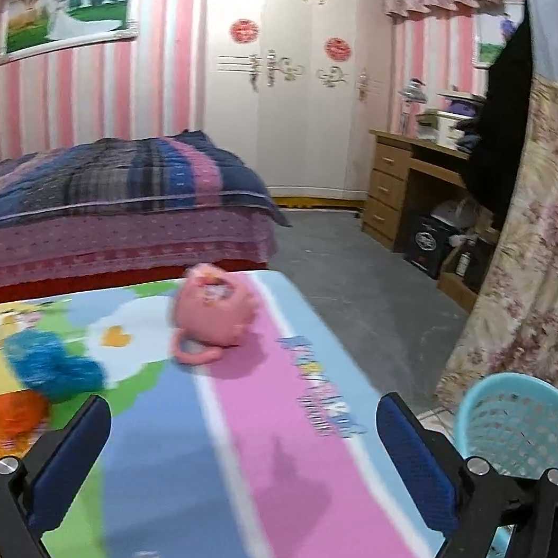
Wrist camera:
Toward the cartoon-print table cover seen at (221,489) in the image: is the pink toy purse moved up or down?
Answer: Down
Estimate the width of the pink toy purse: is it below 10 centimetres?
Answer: Yep
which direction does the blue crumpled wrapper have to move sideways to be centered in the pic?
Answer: Right
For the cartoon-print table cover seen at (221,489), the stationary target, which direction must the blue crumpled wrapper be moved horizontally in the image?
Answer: Right
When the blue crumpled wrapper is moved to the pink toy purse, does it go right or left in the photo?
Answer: Right
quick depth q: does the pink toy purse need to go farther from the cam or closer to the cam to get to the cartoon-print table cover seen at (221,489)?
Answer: Closer
